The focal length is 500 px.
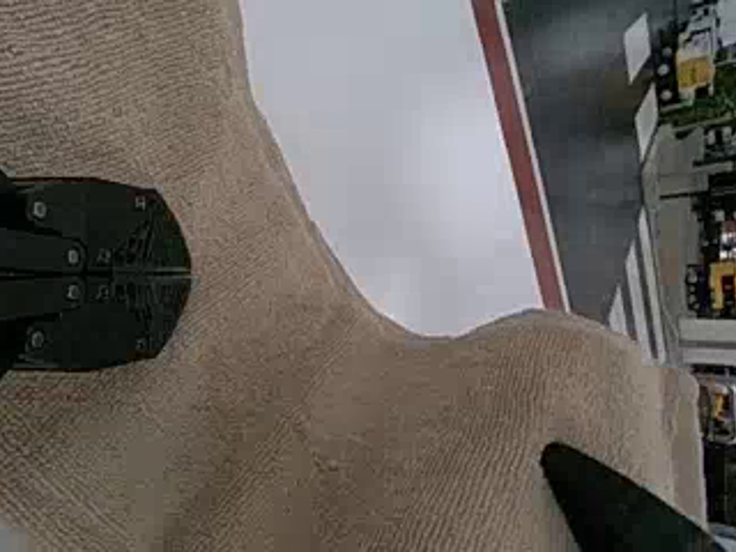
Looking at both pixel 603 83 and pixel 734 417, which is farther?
pixel 734 417

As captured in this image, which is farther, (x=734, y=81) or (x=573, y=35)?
(x=734, y=81)

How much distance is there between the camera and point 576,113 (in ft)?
12.458

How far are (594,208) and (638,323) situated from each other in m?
1.703

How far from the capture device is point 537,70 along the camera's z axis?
314.9 cm

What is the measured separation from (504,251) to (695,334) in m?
7.330

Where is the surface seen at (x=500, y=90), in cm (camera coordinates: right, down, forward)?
(70.6, -99.2, 266.9)

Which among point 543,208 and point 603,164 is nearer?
point 543,208

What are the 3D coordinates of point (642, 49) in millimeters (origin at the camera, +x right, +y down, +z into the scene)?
(3530, -2917, 6416)

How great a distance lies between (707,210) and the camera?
8.621 m

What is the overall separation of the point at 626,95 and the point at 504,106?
3612 millimetres

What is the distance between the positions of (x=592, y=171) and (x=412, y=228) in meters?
4.195

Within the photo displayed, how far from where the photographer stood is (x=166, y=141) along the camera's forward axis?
8.01 inches

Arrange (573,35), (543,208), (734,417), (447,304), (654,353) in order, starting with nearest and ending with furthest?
1. (447,304)
2. (543,208)
3. (573,35)
4. (654,353)
5. (734,417)

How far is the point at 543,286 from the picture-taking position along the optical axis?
3.066 meters

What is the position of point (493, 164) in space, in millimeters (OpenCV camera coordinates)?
(120, -107, 481)

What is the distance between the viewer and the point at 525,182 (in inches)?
114.46

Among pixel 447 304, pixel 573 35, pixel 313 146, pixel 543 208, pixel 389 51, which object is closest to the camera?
pixel 313 146

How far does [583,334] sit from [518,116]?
2.917 m

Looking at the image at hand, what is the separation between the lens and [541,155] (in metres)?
3.130

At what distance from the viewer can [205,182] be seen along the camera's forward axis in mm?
219

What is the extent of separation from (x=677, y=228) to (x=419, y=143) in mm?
8387

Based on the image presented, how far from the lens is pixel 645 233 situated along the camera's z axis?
5.732 m
